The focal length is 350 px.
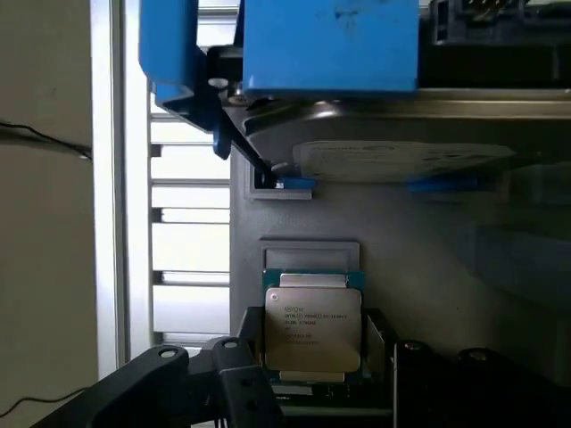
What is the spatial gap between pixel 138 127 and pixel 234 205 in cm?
7.6

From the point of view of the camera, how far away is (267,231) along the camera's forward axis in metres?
0.206

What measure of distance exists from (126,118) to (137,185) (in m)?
0.042

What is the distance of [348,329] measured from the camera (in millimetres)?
139

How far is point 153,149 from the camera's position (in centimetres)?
21.4

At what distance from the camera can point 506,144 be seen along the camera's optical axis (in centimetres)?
8.1

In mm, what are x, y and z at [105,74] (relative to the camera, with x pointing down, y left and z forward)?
(-86, 108, 209)

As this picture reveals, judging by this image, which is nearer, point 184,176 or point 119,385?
point 119,385

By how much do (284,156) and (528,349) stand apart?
0.196m

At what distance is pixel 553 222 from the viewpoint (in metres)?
0.196

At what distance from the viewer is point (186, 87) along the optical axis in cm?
4.9

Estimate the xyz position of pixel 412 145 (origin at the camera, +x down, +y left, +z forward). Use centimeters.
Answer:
(-1.8, -3.1, 8.5)

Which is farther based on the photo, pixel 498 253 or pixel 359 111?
pixel 498 253

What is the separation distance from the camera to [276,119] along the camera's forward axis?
6.7 centimetres

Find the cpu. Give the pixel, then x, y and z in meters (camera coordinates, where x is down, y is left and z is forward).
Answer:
(311, 325), at (0.043, -0.011, 0.140)

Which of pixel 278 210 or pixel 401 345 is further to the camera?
pixel 278 210

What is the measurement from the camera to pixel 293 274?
0.153m

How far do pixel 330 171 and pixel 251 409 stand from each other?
100 millimetres

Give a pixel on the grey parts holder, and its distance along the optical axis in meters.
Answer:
[429, 267], 0.203 meters
